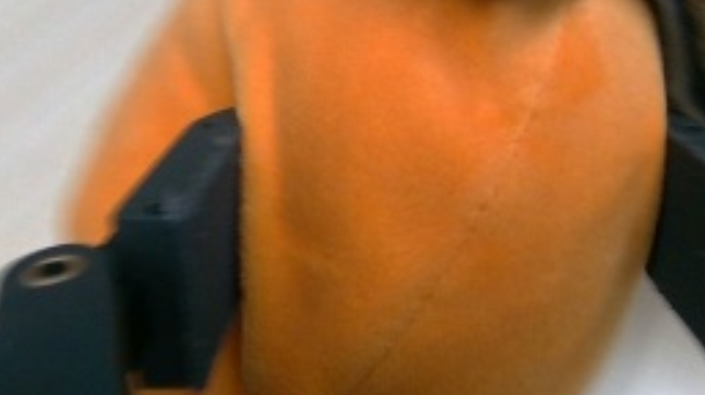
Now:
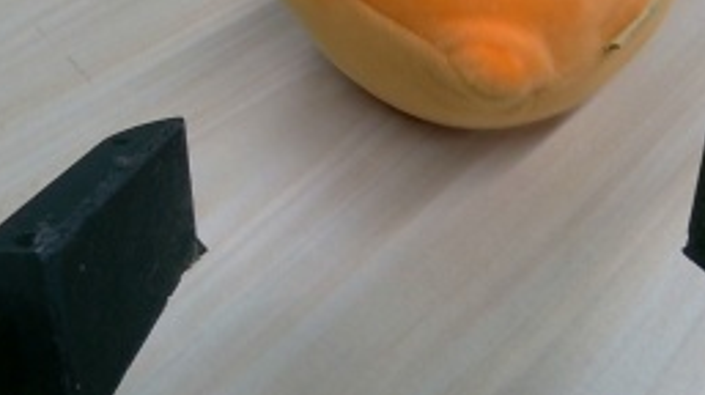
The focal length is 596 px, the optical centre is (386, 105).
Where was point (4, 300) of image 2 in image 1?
on the gripper
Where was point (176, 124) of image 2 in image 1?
on the gripper
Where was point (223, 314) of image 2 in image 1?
out of view
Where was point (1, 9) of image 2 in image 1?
out of view
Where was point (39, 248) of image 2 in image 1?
on the gripper
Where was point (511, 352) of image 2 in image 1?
out of view
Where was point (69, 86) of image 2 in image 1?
out of view
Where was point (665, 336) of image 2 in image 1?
out of view
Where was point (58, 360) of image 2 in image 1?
on the gripper
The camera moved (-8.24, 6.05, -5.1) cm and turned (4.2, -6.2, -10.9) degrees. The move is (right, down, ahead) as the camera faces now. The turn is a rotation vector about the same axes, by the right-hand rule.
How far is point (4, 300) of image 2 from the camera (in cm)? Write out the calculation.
Same point in image 1: it moves with the camera, so can't triangulate
Depth by eye ≈ 6.2 cm
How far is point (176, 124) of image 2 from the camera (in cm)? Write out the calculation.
Same point in image 1: it moves with the camera, so can't triangulate
Depth by eye ≈ 9.1 cm
